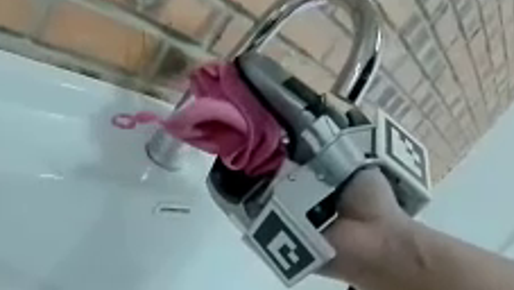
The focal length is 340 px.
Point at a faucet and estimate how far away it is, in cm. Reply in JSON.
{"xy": [356, 73], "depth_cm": 22.5}
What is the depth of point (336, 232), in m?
0.223
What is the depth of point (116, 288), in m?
0.325
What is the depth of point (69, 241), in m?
0.300
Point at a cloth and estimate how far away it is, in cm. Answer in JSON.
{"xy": [225, 121], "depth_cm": 25.4}
